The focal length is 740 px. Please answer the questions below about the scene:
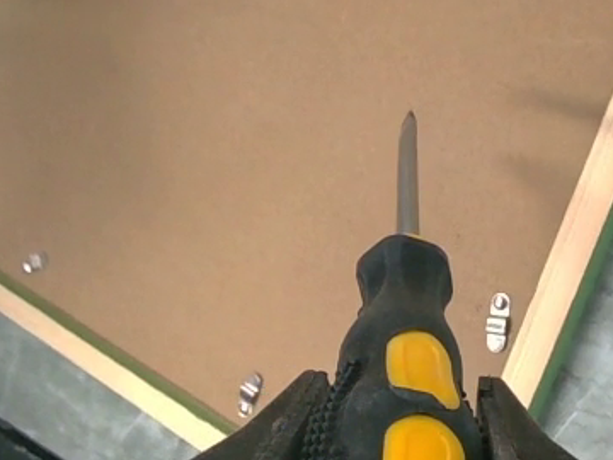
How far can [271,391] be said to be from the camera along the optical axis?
352mm

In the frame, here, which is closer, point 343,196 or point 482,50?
point 482,50

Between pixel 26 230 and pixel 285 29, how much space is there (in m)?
0.212

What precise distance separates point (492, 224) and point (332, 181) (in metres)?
0.079

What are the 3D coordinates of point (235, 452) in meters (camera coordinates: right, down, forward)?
(-0.009, 0.030, 0.100)

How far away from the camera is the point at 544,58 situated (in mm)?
278

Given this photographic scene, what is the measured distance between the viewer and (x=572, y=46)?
0.271 metres

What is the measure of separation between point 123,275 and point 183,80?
0.351 ft

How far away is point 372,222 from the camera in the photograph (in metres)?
0.321

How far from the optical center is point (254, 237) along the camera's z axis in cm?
36.0

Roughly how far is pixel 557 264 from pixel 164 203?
0.693 feet

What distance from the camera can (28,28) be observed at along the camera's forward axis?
466 millimetres

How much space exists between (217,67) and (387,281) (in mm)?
255

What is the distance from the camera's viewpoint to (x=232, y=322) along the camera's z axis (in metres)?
0.367

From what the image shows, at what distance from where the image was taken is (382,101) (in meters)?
0.320

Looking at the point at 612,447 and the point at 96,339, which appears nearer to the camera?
the point at 612,447

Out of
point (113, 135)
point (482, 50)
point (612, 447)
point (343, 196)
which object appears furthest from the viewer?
point (113, 135)

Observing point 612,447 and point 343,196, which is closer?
point 612,447

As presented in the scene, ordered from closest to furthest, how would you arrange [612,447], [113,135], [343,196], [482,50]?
[612,447]
[482,50]
[343,196]
[113,135]

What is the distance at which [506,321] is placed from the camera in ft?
0.928

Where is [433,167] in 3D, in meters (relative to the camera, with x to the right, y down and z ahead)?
(0.053, -0.026, 0.304)

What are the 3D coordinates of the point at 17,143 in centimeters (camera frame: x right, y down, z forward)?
(-16.5, -4.9, 47.1)

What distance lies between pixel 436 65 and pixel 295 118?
0.240 feet
